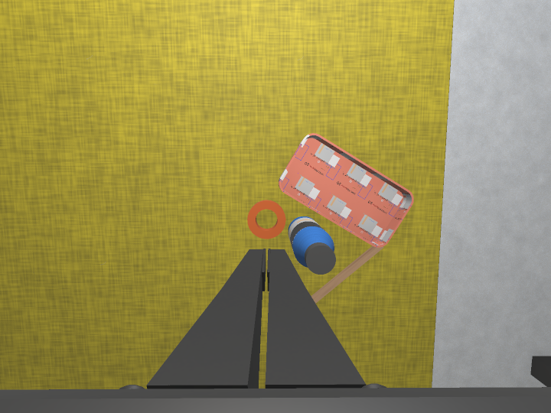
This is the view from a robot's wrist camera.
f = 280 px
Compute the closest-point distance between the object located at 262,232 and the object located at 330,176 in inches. 0.8 in
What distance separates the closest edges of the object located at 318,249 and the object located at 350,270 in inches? 2.5 in
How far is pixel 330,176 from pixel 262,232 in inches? 5.1 in
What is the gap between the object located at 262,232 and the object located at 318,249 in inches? 0.3 in
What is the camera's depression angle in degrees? 84°
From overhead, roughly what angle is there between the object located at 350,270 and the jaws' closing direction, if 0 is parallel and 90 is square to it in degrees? 40°
